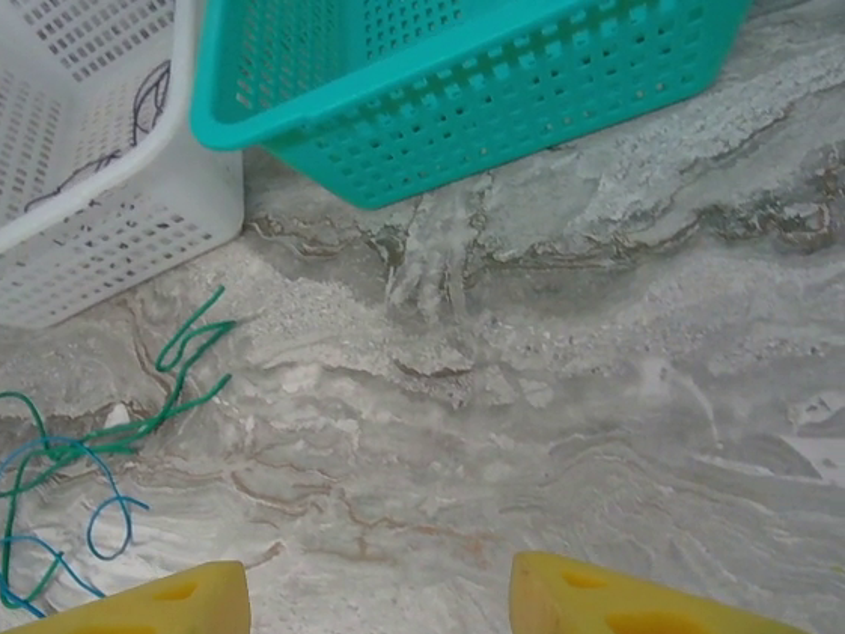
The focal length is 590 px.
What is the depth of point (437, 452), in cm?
26.4
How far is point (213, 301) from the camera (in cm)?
37.0
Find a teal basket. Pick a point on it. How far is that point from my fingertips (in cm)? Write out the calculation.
Where the fingertips would meet: at (377, 584), depth ≈ 9.3 cm
Teal basket: at (490, 91), depth ≈ 24.3 cm
Forward = object depth − fingertip depth = 24.3 − 9.3 = 15.0 cm
Right of the fingertips ≈ 4.8 cm
Down from the fingertips ≈ -14.8 cm
Distance = √(forward² + right² + down²) = √(15.0² + 4.8² + (-14.8)²) = 21.6 cm
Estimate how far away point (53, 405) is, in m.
0.398
